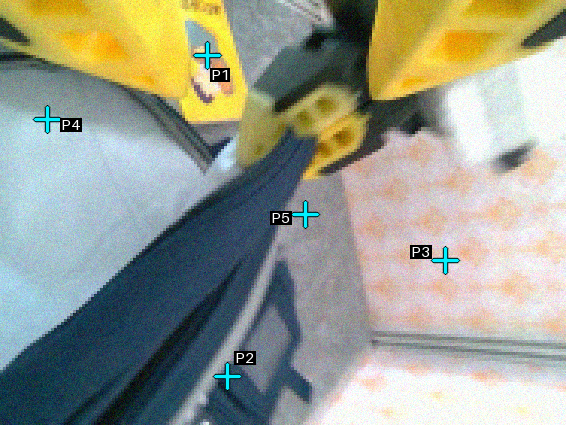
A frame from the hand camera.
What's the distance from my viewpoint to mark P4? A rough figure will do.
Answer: approx. 27 centimetres
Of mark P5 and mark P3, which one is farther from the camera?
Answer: mark P3
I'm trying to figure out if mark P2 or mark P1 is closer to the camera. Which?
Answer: mark P2
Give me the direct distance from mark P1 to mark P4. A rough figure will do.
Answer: approx. 24 centimetres
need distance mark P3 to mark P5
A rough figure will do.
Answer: approx. 32 centimetres
